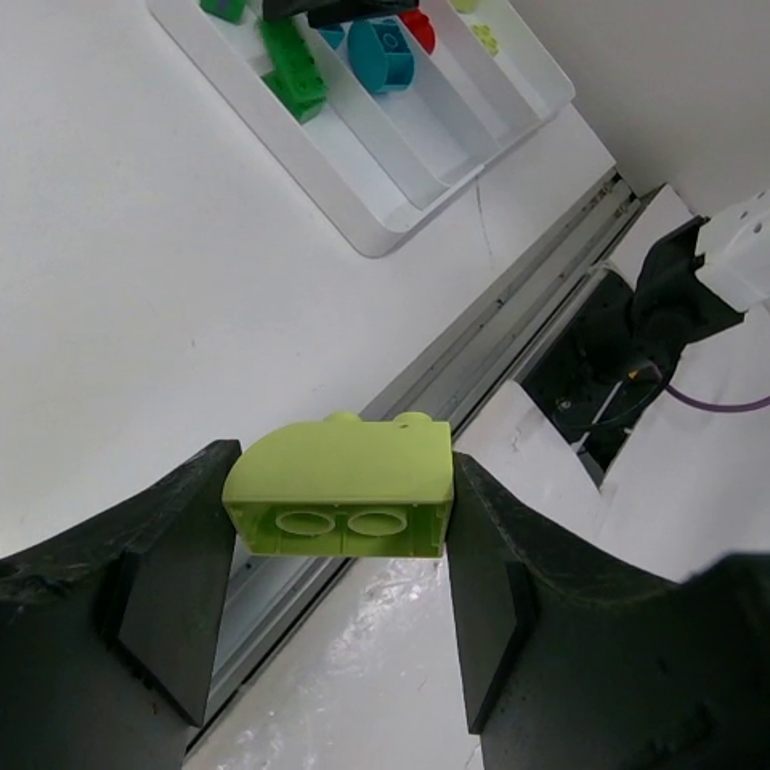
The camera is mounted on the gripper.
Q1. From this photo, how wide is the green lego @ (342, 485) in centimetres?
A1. 5 centimetres.

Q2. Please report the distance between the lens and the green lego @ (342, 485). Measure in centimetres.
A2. 13 centimetres.

